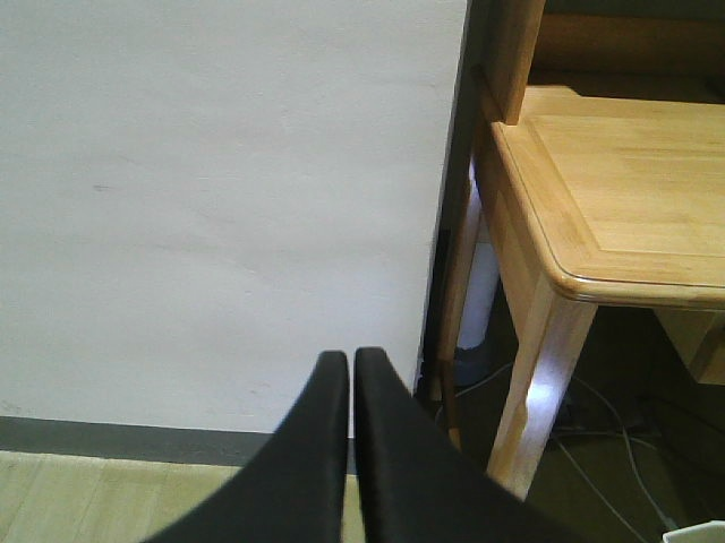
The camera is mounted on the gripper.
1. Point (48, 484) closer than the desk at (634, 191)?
no
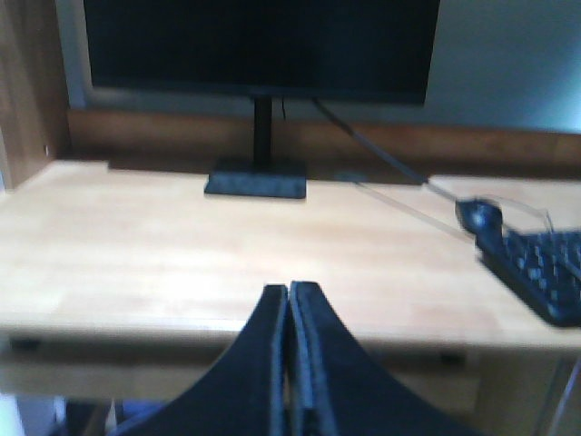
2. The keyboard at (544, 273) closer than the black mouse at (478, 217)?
yes
